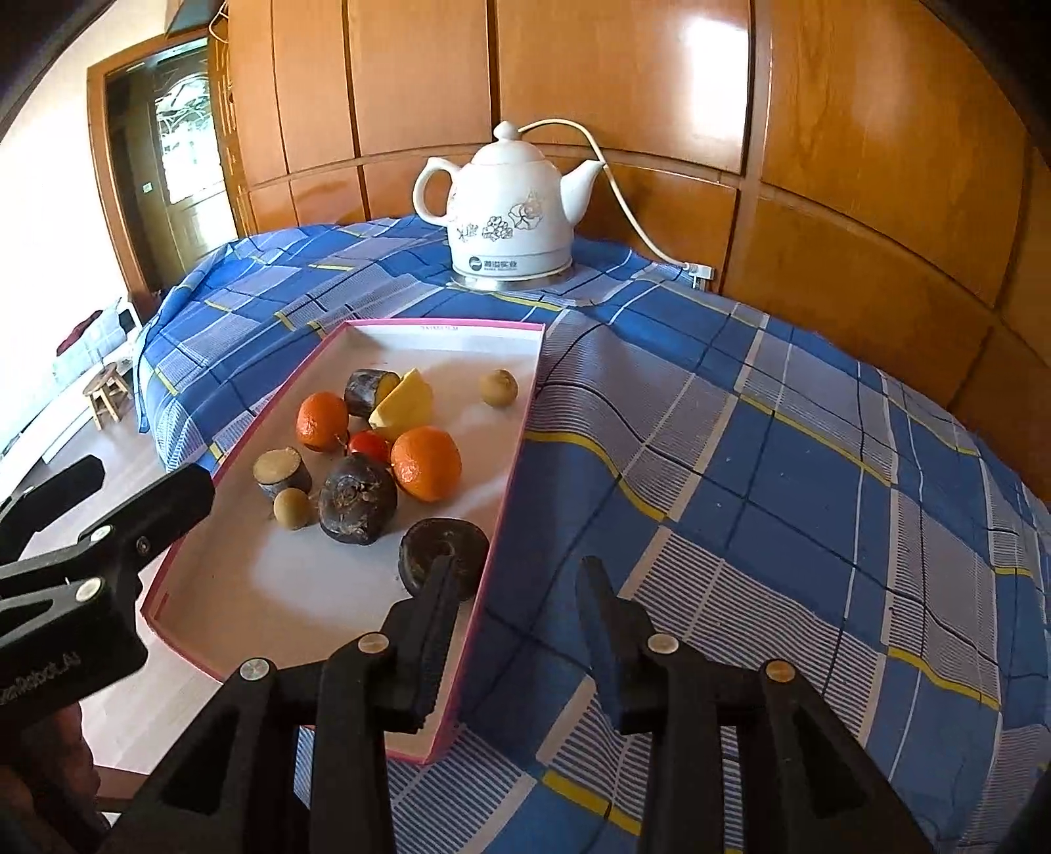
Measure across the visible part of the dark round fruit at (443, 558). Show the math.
Physical size ≈ 3.9 cm
Endpoints: (399, 554), (484, 562)
Apparent size = √((484 − 399)² + (562 − 554)²) = 85 px
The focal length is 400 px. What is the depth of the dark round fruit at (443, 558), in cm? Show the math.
Distance = focal length × physical size ÷ apparent size = 400 × 3.9 ÷ 85 = 18.4 cm
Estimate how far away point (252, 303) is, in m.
0.491
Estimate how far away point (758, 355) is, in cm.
34.4
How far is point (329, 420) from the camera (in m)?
0.239
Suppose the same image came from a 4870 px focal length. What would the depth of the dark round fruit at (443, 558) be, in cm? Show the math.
Distance = focal length × physical size ÷ apparent size = 4870 × 3.9 ÷ 85 = 223.4 cm
